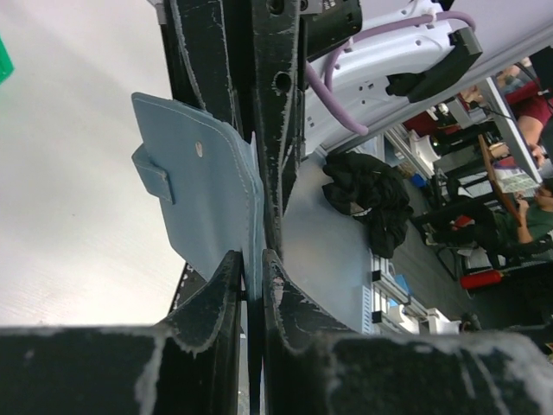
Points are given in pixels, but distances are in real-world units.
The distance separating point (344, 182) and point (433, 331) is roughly fifty centimetres.
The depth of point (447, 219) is three hundred eighty-five centimetres.
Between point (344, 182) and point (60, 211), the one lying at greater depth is point (344, 182).
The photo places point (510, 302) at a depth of four hundred ten centimetres.
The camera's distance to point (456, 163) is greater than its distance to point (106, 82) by four hundred eleven centimetres.
